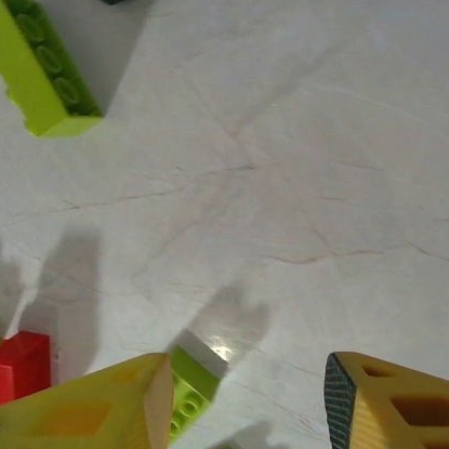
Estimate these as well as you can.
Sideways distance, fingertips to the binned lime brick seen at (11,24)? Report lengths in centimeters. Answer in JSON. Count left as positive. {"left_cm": 10.0}
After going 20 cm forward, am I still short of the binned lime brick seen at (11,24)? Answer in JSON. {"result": false}
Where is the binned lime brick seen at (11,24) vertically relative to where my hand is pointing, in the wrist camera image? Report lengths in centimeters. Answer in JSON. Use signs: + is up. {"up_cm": 6.6}
